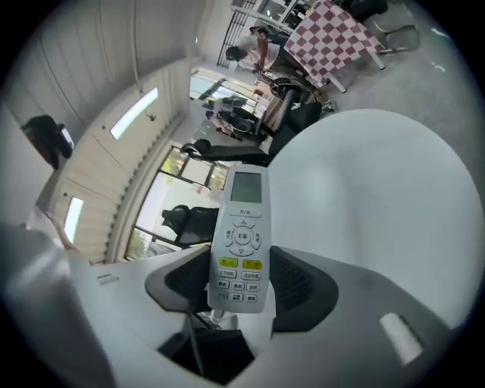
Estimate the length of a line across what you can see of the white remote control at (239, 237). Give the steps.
Physical span ≈ 4.8 cm
Endpoints: (214, 236), (270, 240)
Apparent span = √((270 − 214)² + (240 − 236)²) = 56 px
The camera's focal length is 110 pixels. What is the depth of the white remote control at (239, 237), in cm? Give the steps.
Depth = focal length × physical span / apparent span = 110 × 4.8 / 56 = 9.4 cm
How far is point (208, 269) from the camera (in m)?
0.085
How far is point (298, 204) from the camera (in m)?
0.193
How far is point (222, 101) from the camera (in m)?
3.020
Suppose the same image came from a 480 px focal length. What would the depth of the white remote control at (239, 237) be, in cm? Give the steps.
Depth = focal length × physical span / apparent span = 480 × 4.8 / 56 = 41.1 cm
